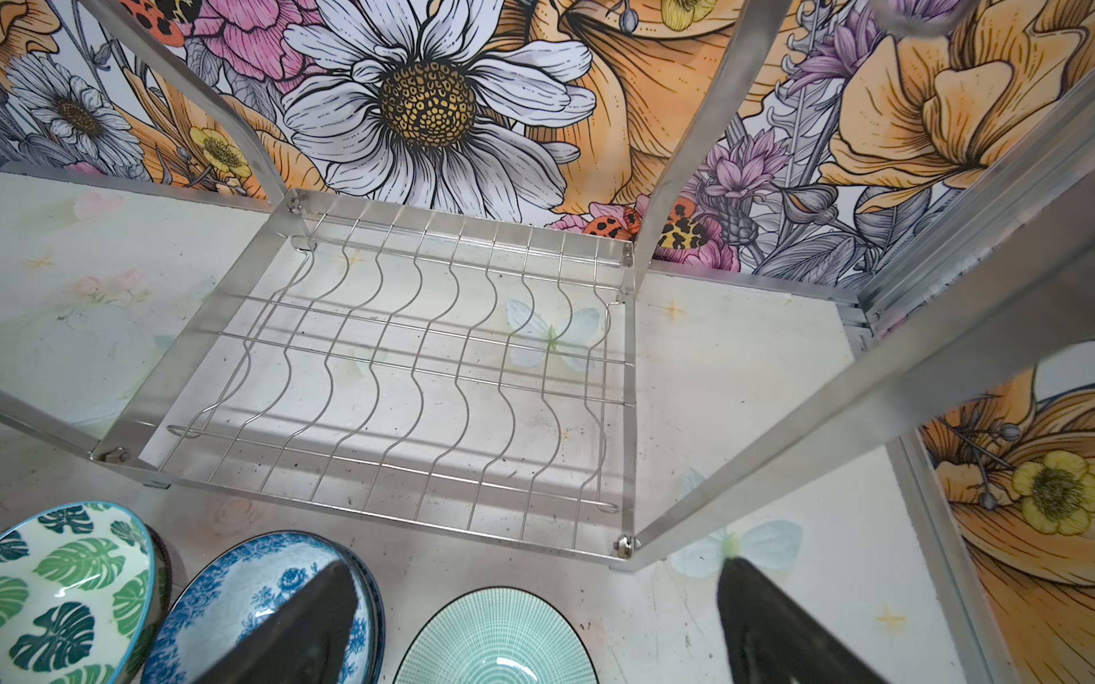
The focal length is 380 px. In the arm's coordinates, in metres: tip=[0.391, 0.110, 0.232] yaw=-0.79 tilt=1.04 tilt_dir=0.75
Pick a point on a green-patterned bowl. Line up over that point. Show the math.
Green-patterned bowl: at (499, 637)
Going straight down, the gripper lands at: (519, 608)
Offset right in the picture ~ -0.012 m
Offset up in the picture ~ -0.013 m
Picture right, in the arm's axes = (cos(yaw), sin(yaw)) = (cos(-0.79), sin(-0.79)) = (0.704, -0.710)
Picture up, in the arm's axes = (-sin(yaw), cos(yaw)) = (0.710, 0.704)
Move = offset right * picture right + offset up * picture up = -0.012 * (0.704, -0.710) + (-0.013) * (0.710, 0.704) = (-0.018, -0.001) m
Goal = tip + move = (0.391, 0.110) + (-0.018, -0.001) = (0.373, 0.109) m
Length of the move = sqrt((-0.018)**2 + (-0.001)**2) = 0.018 m
Lined up to begin with (within 0.02 m)? 0.018 < 0.02, so yes
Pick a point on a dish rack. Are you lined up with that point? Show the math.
Dish rack: at (397, 371)
Going straight down, the gripper lands at: (519, 608)
Offset right in the picture ~ -0.121 m
Offset up in the picture ~ 0.189 m
Picture right, in the arm's axes = (cos(yaw), sin(yaw)) = (cos(-0.79), sin(-0.79)) = (0.704, -0.710)
Picture up, in the arm's axes = (-sin(yaw), cos(yaw)) = (0.710, 0.704)
Move = offset right * picture right + offset up * picture up = -0.121 * (0.704, -0.710) + 0.189 * (0.710, 0.704) = (0.049, 0.219) m
Goal = tip + move = (0.391, 0.110) + (0.049, 0.219) = (0.440, 0.329) m
Length of the move = sqrt(0.049**2 + 0.219**2) = 0.224 m
Lined up (within 0.02 m)? 0.224 >= 0.02, so no
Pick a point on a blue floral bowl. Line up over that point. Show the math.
Blue floral bowl: at (245, 585)
Going straight down, the gripper lands at: (519, 608)
Offset right in the picture ~ -0.168 m
Offset up in the picture ~ 0.013 m
Picture right, in the arm's axes = (cos(yaw), sin(yaw)) = (cos(-0.79), sin(-0.79)) = (0.704, -0.710)
Picture up, in the arm's axes = (-sin(yaw), cos(yaw)) = (0.710, 0.704)
Move = offset right * picture right + offset up * picture up = -0.168 * (0.704, -0.710) + 0.013 * (0.710, 0.704) = (-0.109, 0.128) m
Goal = tip + move = (0.391, 0.110) + (-0.109, 0.128) = (0.282, 0.238) m
Length of the move = sqrt((-0.109)**2 + 0.128**2) = 0.168 m
Lined up to begin with (within 0.02 m)? 0.168 >= 0.02, so no
